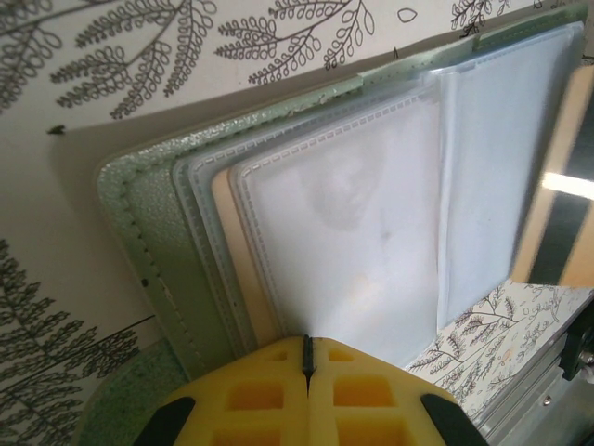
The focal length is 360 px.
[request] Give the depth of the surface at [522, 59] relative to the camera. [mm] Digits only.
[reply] 108
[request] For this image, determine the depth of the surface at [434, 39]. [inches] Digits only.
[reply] 3.7
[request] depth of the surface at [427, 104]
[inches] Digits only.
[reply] 3.5
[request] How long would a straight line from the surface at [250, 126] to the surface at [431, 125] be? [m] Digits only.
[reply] 0.049
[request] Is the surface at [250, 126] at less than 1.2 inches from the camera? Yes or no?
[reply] no
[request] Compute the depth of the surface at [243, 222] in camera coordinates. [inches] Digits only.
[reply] 2.8
